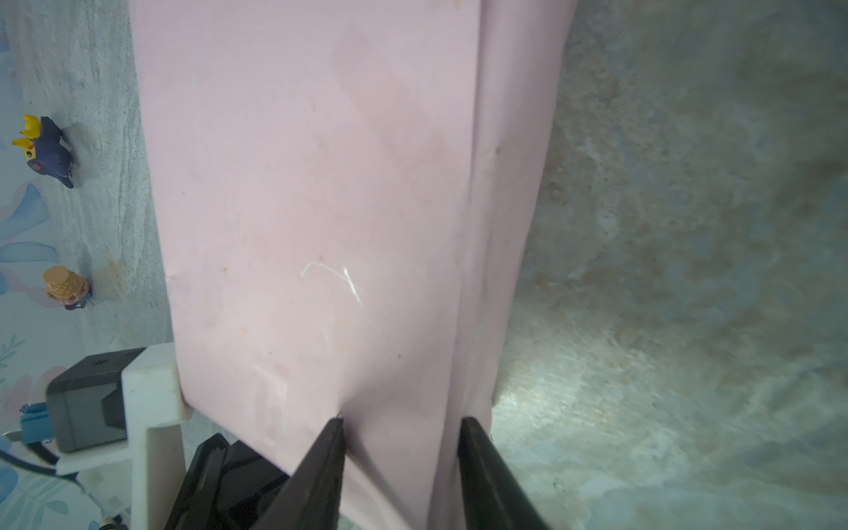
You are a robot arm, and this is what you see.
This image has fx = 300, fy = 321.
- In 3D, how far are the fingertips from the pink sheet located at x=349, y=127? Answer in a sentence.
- The pink sheet located at x=349, y=127 is located 86mm from the end effector's fingertips.
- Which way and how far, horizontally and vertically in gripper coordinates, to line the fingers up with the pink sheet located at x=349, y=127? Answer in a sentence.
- The in-plane displacement from the gripper axis to the pink sheet located at x=349, y=127 amounts to 15mm to the left and 83mm up.
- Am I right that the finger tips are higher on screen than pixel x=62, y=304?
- No.
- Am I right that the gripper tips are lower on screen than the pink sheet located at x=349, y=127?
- Yes.
